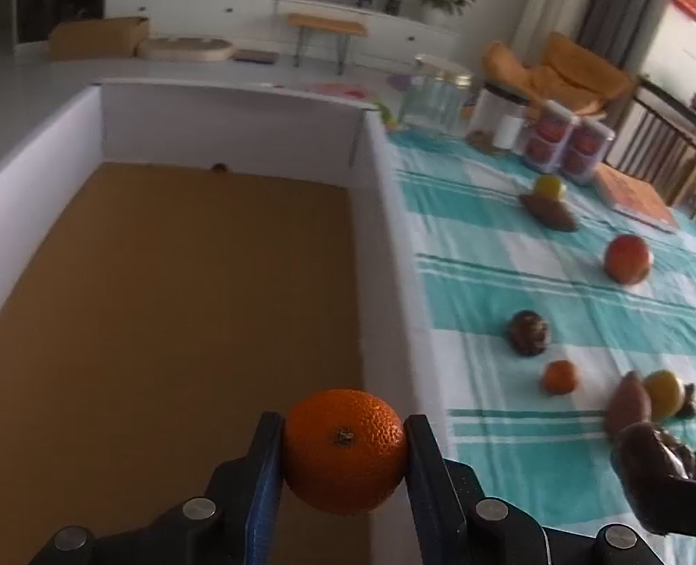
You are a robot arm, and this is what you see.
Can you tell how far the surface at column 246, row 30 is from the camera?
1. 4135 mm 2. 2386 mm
2.
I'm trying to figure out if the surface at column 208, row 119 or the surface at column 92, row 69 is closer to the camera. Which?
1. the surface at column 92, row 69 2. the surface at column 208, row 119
2.
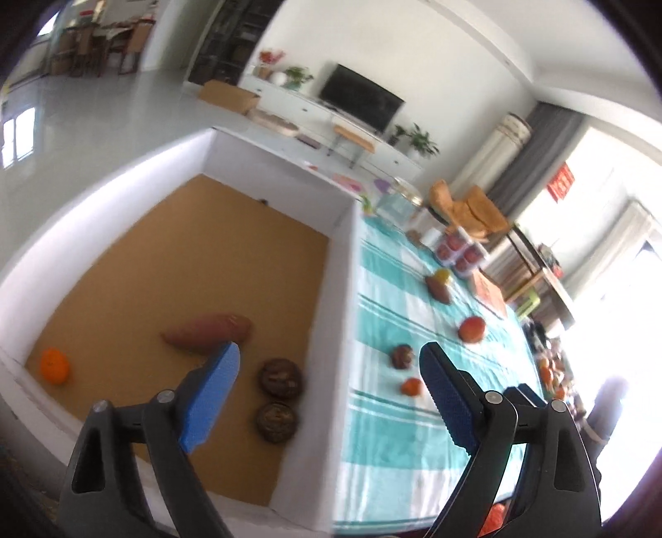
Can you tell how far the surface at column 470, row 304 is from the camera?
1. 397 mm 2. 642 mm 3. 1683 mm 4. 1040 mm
2.
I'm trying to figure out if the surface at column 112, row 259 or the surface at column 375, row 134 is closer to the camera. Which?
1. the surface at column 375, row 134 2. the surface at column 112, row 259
2.
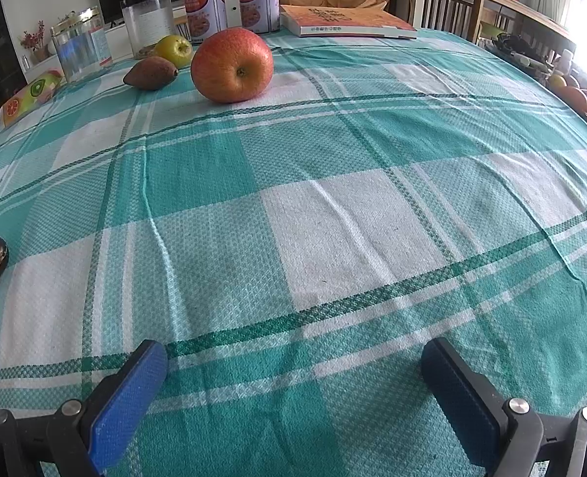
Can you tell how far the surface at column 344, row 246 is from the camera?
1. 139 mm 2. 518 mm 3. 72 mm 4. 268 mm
1.
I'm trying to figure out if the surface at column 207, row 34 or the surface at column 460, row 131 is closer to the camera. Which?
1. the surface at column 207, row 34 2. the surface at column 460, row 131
2.
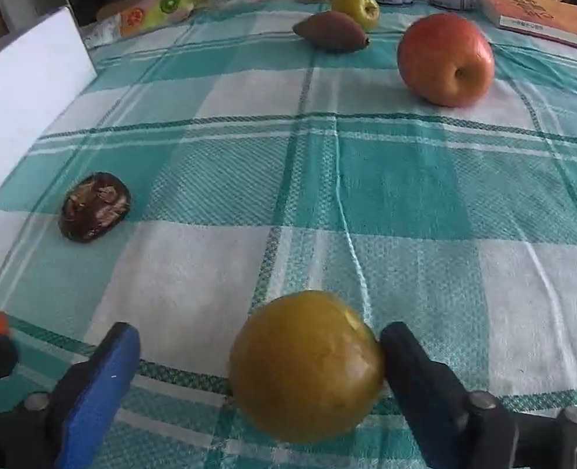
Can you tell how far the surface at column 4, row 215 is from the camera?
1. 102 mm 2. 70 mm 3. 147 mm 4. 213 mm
4.
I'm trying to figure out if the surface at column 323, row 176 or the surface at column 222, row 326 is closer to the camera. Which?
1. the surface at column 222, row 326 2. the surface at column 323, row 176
1.
